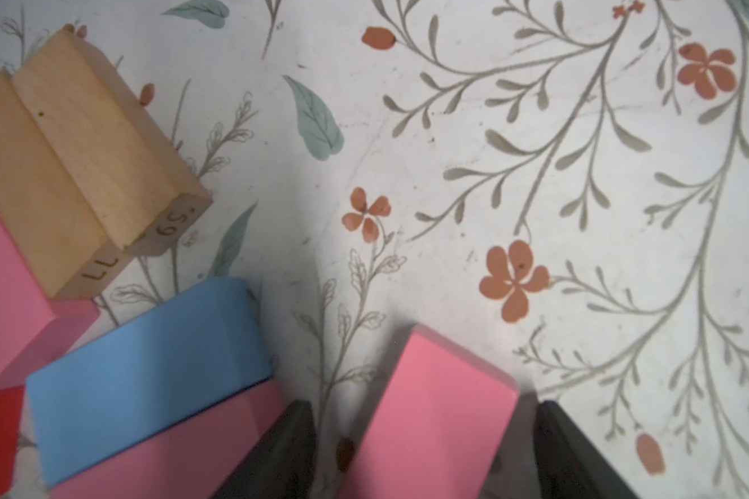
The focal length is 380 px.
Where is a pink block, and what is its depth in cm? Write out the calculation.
Position in the image: (423, 460)
Edges: (366, 432), (482, 485)
Apparent span = sqrt((482 - 366)**2 + (485 - 432)**2) = 128 px
Real span ~ 2.9 cm
Depth = focal length * real span / apparent span = 380 * 2.9 / 128 = 8.6 cm
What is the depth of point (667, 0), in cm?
11.3
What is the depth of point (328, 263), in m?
0.114
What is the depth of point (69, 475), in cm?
10.0
